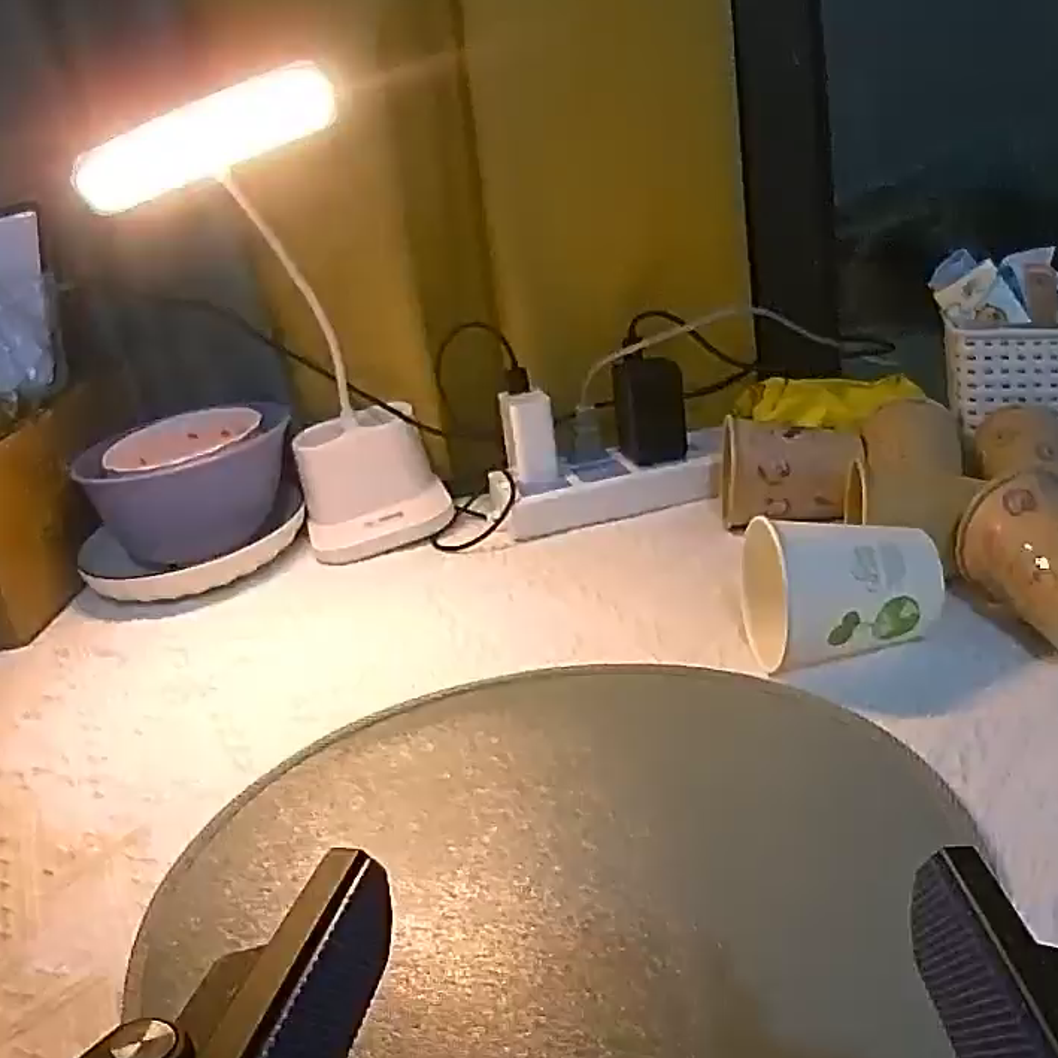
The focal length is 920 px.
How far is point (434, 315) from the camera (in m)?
0.613
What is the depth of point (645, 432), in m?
0.616
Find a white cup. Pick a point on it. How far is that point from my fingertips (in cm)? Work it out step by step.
Where the fingertips would meet: at (658, 869), depth ≈ 12.9 cm
White cup: at (824, 585), depth ≈ 40.3 cm
Ahead = object depth - fingertip depth = 40.3 - 12.9 = 27.4 cm
Right of the fingertips ≈ 7.6 cm
Down from the fingertips ≈ -5.0 cm
Total distance = √(ahead² + right² + down²) = √(27.4² + 7.6² + (-5.0)²) = 28.9 cm
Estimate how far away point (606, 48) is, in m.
0.512
